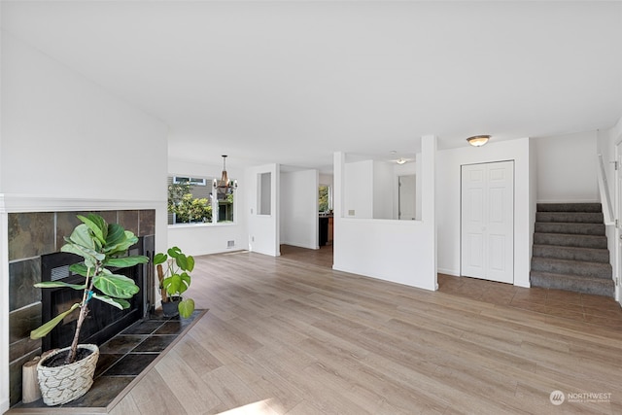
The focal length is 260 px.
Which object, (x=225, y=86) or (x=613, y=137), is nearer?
(x=225, y=86)

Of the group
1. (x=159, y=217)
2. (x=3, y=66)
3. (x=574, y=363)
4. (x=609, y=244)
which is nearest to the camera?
(x=3, y=66)

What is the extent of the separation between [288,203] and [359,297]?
5545mm

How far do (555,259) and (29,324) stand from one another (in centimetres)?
667

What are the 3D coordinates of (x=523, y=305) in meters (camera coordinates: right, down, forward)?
(2.83, 1.31, 3.51)

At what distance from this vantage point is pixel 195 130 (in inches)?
154

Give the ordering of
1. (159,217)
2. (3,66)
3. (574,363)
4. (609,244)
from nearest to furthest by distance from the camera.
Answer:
1. (3,66)
2. (574,363)
3. (159,217)
4. (609,244)

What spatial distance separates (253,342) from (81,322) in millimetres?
1385

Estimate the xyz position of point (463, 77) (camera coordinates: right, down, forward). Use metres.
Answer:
(1.29, -1.11, 2.24)

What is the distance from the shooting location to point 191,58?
1.97 meters

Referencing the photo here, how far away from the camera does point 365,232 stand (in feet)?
16.8

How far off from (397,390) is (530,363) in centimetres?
124

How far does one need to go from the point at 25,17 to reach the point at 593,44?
3605 millimetres

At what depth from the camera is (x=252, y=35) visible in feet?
5.55

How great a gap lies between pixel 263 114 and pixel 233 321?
2.47 meters

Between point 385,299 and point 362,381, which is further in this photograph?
point 385,299

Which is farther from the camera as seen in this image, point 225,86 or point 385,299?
point 385,299

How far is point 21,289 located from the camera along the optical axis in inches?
69.0

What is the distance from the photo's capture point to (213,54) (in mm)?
1917

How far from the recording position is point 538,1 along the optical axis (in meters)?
1.41

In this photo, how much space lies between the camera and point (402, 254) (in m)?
4.56

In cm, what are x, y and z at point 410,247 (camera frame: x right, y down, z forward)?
(168, 67, 446)

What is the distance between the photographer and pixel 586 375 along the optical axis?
2.06 meters
